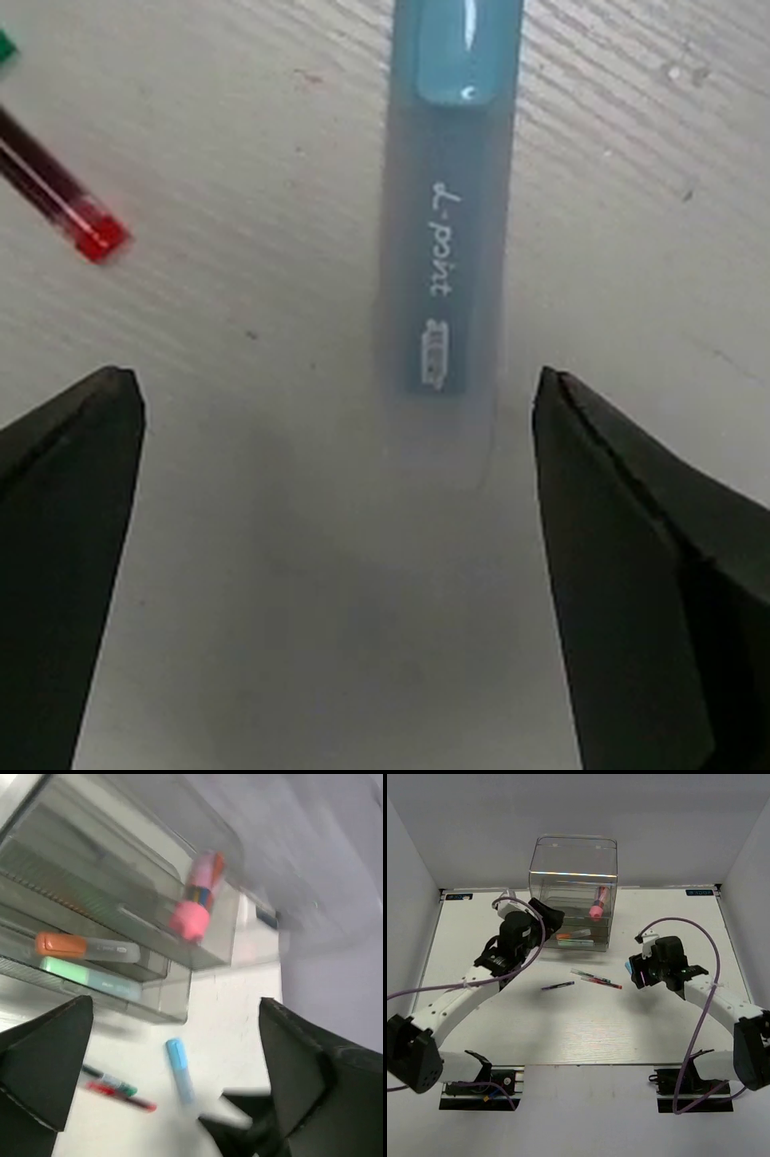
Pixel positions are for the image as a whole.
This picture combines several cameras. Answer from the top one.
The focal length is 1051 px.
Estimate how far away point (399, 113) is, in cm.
20.1
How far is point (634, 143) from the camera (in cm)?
20.5
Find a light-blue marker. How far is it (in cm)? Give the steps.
Position in the image: (460, 132)
Endpoints: (385, 162), (508, 171)
Apparent size = √((508 - 385)² + (171 - 162)²) = 123 px
True size ≈ 2.4 cm
Depth = focal length × true size / apparent size = 1051 × 2.4 / 123 = 20.5 cm
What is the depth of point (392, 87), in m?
0.204
